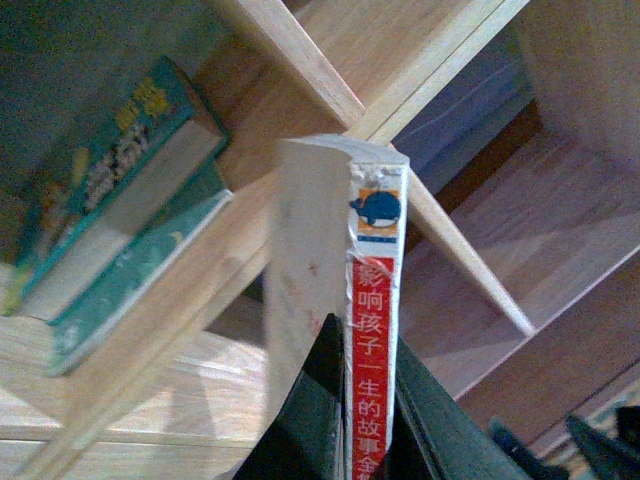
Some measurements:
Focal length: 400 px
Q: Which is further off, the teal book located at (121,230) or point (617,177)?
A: point (617,177)
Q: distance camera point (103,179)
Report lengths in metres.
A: ~0.358 metres
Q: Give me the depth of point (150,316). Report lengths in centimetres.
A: ~31.4 centimetres
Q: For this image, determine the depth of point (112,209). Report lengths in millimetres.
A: ~337 millimetres
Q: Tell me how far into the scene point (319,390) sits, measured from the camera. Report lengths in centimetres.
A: ~7.3 centimetres
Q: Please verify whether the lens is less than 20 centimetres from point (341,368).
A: yep
